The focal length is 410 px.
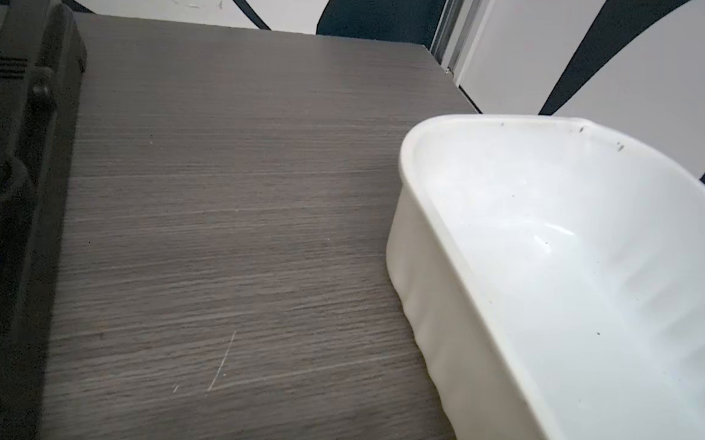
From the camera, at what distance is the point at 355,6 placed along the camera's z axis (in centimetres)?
42.5

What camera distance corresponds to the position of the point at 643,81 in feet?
1.00

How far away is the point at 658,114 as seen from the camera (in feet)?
0.97

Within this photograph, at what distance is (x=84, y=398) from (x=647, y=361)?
25.7 cm

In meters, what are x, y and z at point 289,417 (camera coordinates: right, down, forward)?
(-0.025, 0.073, 0.150)

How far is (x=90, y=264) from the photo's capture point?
176mm

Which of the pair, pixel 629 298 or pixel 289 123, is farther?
pixel 289 123

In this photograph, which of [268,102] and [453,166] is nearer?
[453,166]

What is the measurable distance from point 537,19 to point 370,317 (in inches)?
12.72

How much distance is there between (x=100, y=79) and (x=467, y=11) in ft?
1.13

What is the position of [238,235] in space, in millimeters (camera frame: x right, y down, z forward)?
(-61, 8, 209)

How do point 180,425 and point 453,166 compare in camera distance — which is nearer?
point 180,425

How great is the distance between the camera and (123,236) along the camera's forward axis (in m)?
0.19

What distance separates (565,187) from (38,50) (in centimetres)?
29.2

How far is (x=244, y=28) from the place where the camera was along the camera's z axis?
0.39 m

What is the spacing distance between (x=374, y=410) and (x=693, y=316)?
0.562ft

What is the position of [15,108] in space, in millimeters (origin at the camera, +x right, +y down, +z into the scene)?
(-152, -46, 180)

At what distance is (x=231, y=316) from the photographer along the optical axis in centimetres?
17.5

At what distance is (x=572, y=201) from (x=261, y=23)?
1.032 ft

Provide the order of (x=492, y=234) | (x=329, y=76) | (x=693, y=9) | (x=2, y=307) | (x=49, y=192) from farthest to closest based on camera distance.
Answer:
(x=329, y=76) → (x=693, y=9) → (x=492, y=234) → (x=49, y=192) → (x=2, y=307)

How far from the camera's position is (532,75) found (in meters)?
0.39

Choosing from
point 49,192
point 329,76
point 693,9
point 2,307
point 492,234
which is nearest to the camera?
point 2,307

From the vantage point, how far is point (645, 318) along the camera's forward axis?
221 millimetres
